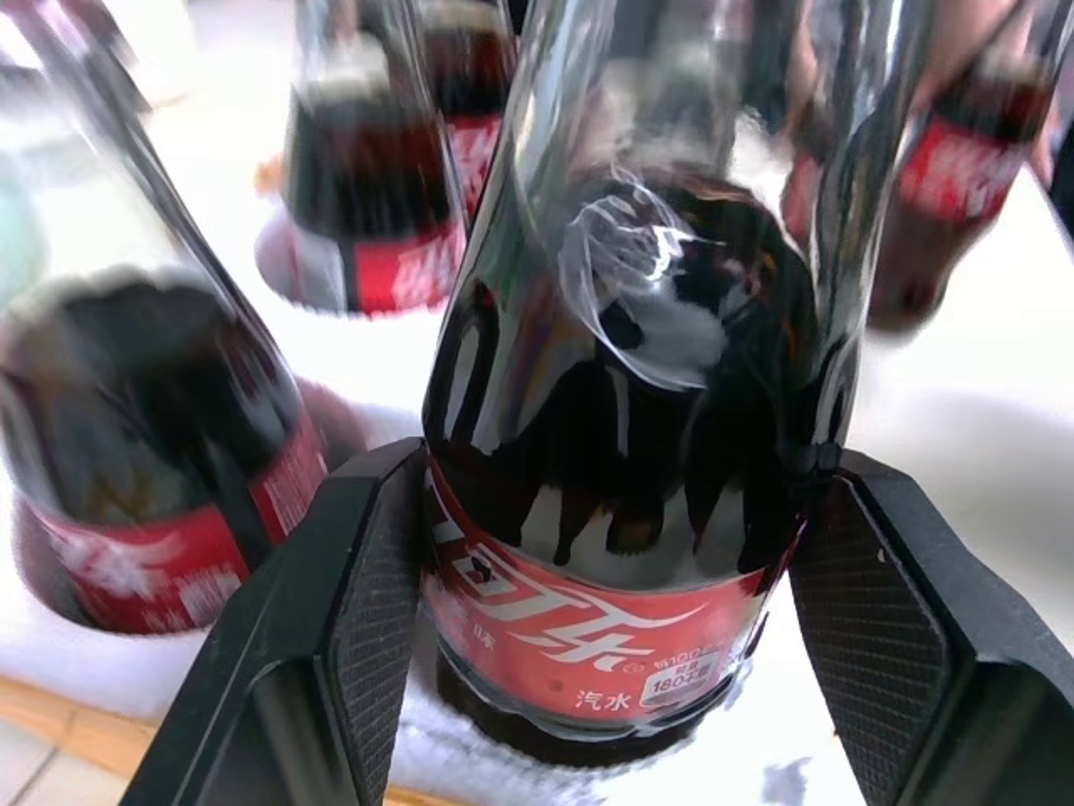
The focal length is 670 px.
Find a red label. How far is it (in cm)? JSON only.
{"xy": [579, 650], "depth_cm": 7.8}
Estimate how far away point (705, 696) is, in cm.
9.0
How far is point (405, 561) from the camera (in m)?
0.084
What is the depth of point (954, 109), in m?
0.294
